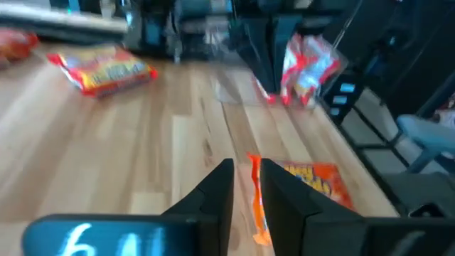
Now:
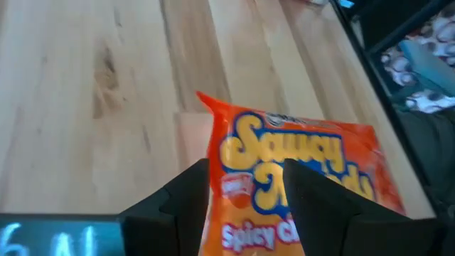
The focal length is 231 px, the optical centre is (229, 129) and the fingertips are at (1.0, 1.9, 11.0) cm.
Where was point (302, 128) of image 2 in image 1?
[292, 164]
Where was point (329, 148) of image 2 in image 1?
[306, 171]
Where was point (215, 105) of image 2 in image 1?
[253, 157]
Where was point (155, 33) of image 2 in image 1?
[224, 133]
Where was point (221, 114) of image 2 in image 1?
[255, 159]
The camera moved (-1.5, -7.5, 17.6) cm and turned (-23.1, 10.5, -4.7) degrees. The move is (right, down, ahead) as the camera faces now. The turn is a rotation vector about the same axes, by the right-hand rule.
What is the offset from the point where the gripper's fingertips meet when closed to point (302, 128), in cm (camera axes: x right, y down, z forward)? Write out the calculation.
In image 1: (292, 164)
Lens distortion: small
Without the rotation = (292, 164) rotated by (23.1, -10.5, 4.7) degrees = (249, 73)
Parallax in y = 73 - 128 = -55 px
Pixels from centre = 73 - 129 = -56 px
Depth = (focal length × move down - pixels from centre × move ahead) / parallax = (231 × (-7.5) - (-56) × 17.6) / (-55) = (-1732.5 - (-985.6)) / (-55) = -746.9 / (-55) = 13.6 cm
Right of the camera = (x - centre x) × depth / focal length = (302 - 229) × 13.6 / 231 = 4.3 cm
Down from the camera = (y - centre y) × depth / focal length = (128 - 129) × 13.6 / 231 = -0.1 cm
From the fingertips = (right, down, depth) - fingertips = (4.3, -0.1, 13.6) - (1.0, 1.9, 11.0) = (3.3, -2.0, 2.6) cm
If I closed now, would that point be between the fingertips? no
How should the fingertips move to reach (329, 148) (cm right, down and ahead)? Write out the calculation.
In image 1: (306, 171)
Lens distortion: small
Without the rotation = (306, 171) rotated by (23.1, -10.5, 4.7) degrees = (261, 81)
Parallax in x = 261 - 329 = -68 px
Pixels from centre = 261 - 229 = 32 px
Depth = (focal length × move right - pixels from centre × move ahead) / parallax = (231 × (-1.5) - 32 × 17.6) / (-68) = (-346.5 - 563.2) / (-68) = -909.7 / (-68) = 13.4 cm
Right of the camera = (x - centre x) × depth / focal length = (329 - 229) × 13.4 / 231 = 5.8 cm
Down from the camera = (y - centre y) × depth / focal length = (148 - 129) × 13.4 / 231 = 1.1 cm
From the fingertips = (right, down, depth) - fingertips = (5.8, 1.1, 13.4) - (1.0, 1.9, 11.0) = (4.8, -0.8, 2.4) cm
If I closed now, would that point be between the fingertips? no
